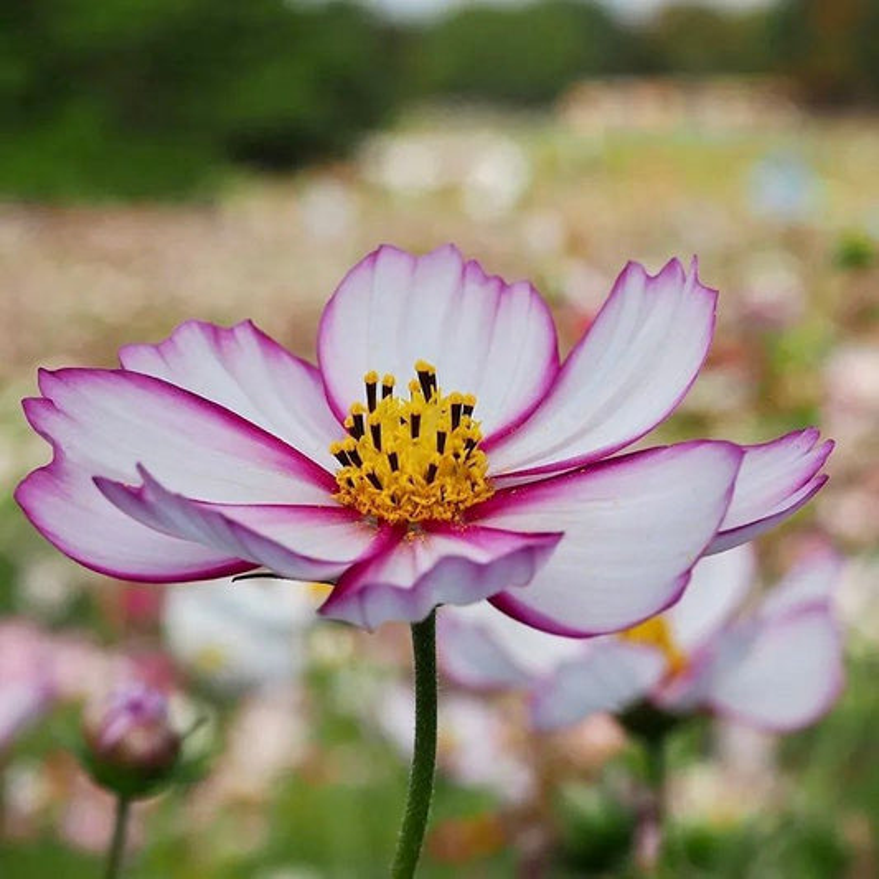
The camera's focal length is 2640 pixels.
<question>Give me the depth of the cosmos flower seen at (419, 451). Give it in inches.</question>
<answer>about 10 inches</answer>
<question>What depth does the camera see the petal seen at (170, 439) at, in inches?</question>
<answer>about 9 inches</answer>
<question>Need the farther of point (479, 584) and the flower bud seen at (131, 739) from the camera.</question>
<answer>the flower bud seen at (131, 739)</answer>
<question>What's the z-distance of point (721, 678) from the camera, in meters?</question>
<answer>about 0.33 meters</answer>
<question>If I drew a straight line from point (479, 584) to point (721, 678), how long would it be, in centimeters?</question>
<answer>about 13 centimeters</answer>
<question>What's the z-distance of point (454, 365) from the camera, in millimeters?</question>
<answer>about 271 millimeters</answer>
